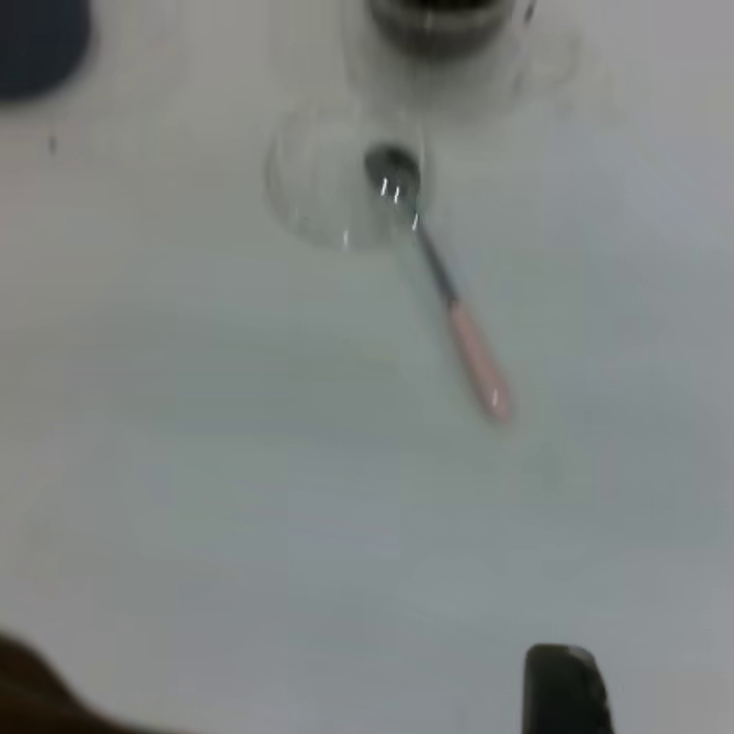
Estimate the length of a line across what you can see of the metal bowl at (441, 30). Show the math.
Actual size: about 6.0 cm
Opposite edges: (381, 30), (500, 30)
Size in pixels = 500 - 381 = 119 px
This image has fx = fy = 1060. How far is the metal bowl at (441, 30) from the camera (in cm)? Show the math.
Depth = focal length * actual size / size in pixels = 1060 * 6.0 / 119 = 53.4 cm
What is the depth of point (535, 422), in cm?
50.2
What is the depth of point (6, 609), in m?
0.457
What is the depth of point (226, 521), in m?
0.476
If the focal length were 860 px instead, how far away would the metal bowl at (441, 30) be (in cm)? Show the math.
Depth = focal length * actual size / size in pixels = 860 * 6.0 / 119 = 43.4 cm
